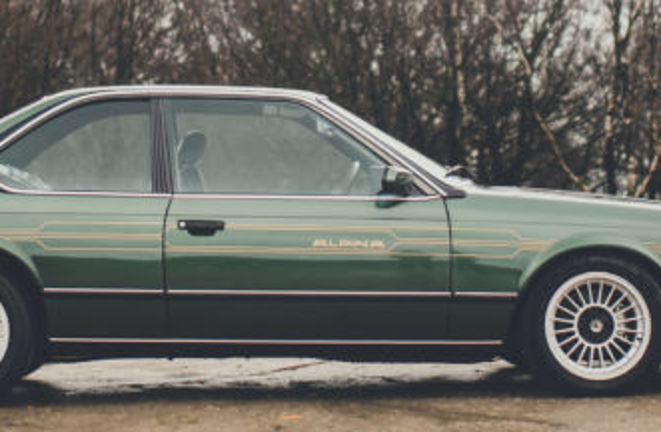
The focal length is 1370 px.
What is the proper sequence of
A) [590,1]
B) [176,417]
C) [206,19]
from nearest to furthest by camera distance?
[176,417] → [590,1] → [206,19]

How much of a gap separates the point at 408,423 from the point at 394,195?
1153 millimetres

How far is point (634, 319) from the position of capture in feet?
23.4

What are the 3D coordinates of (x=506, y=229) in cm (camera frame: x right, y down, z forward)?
(88, 6, 698)

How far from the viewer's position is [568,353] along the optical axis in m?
7.11

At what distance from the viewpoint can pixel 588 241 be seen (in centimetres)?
700

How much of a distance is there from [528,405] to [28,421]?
8.09 feet

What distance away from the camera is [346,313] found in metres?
6.82

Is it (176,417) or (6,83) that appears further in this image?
(6,83)

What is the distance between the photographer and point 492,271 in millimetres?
6935

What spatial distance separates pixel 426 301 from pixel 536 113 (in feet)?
102

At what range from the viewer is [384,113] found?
3913cm

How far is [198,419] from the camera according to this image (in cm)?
666

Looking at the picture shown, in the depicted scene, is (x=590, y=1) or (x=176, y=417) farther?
(x=590, y=1)

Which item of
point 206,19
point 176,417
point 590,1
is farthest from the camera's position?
point 206,19

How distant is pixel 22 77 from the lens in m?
41.0

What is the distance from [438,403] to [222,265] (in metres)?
1.33

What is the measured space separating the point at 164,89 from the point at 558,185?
112ft

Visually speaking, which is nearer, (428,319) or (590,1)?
(428,319)

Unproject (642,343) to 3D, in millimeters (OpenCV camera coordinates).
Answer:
(1582, 640, 7115)

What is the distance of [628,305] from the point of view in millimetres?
7154

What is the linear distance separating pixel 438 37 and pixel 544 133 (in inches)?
153

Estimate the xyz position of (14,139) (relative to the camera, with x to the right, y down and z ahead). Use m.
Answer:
(-1.65, -0.40, 7.07)
